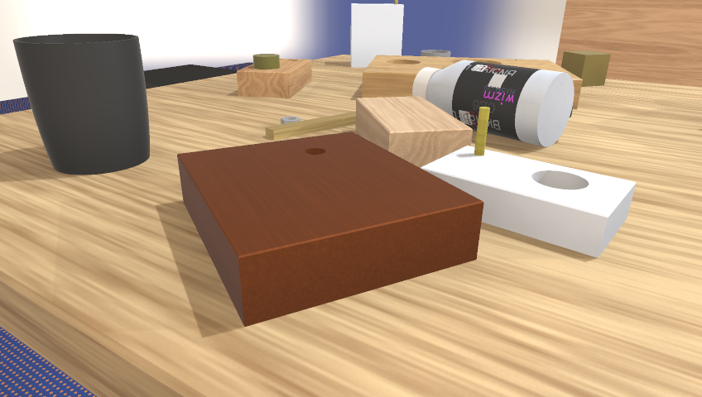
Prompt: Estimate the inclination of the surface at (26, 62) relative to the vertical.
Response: 1°

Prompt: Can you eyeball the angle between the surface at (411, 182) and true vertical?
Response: 90°

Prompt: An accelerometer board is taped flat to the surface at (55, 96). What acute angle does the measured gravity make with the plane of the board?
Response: 2°

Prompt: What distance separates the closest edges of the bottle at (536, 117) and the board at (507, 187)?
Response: 6 cm

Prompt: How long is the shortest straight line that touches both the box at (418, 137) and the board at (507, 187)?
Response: 1 cm

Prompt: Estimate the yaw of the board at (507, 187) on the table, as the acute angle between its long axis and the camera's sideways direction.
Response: 40°

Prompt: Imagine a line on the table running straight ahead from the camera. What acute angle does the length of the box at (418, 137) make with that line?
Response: 11°

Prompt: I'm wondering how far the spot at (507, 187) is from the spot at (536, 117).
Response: 11 cm

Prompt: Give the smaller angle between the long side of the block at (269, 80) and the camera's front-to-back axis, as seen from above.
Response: 8°

